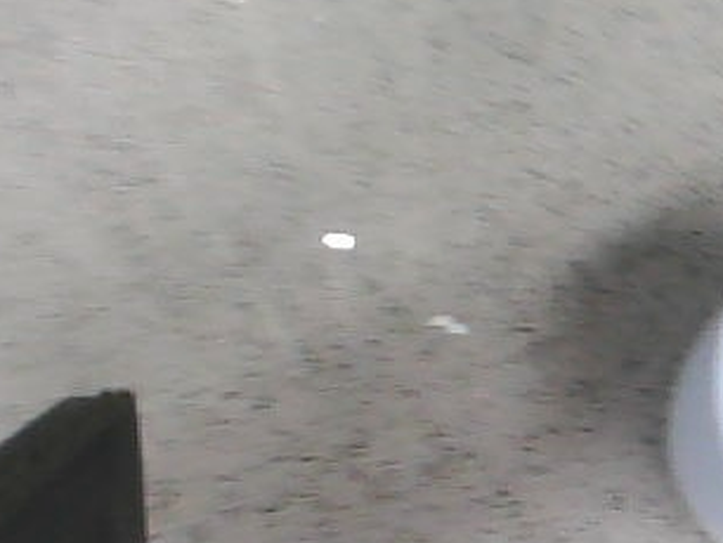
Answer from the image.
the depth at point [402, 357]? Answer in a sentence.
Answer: It's about 12.6in away.
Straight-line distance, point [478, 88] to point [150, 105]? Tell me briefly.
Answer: Somewhere around 3.8in.
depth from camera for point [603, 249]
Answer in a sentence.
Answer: It's roughly 12.8in from the lens.
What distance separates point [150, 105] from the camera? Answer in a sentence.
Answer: That's 13.4in.
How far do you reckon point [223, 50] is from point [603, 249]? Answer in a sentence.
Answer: They're about 4.9in apart.
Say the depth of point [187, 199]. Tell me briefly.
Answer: 13.1in from the camera.
